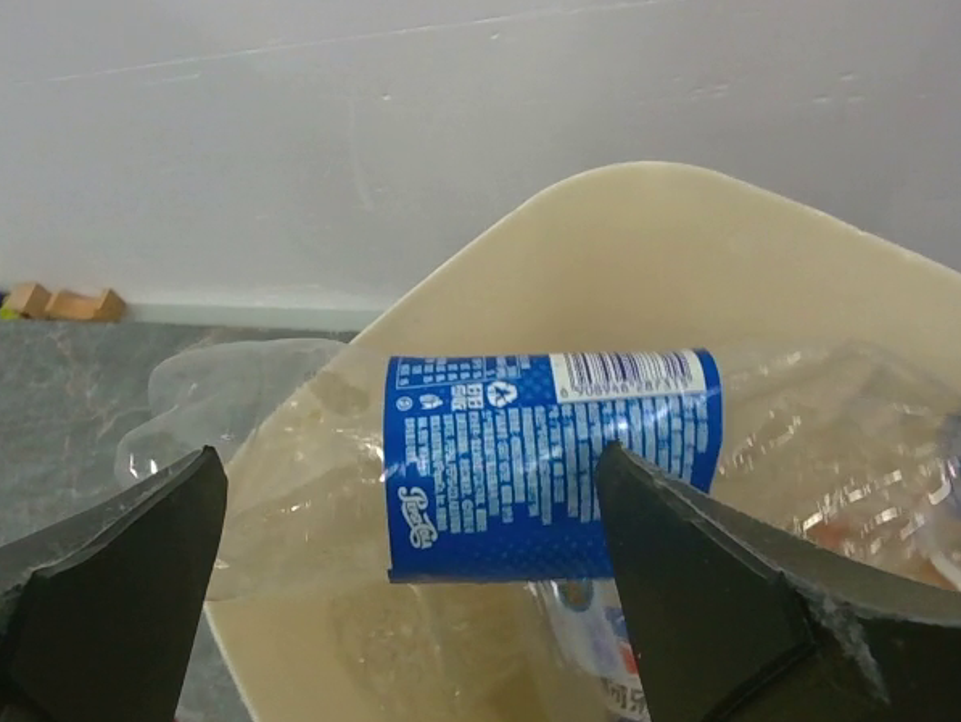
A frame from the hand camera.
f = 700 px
Determine whether the bin at (x=654, y=255) is within 0.27m of the end-effector fingertips.
[A] No
[B] Yes
B
